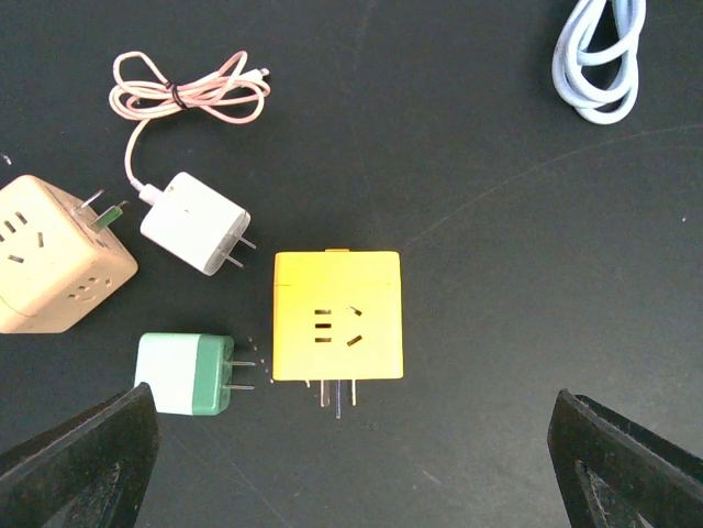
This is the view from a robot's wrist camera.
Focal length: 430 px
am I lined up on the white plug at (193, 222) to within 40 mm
No

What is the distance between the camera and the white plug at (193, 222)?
Approx. 231 mm

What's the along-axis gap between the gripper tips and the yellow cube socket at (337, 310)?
Approx. 96 mm

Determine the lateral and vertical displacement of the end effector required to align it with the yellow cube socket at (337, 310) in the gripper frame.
9 mm left, 31 mm down

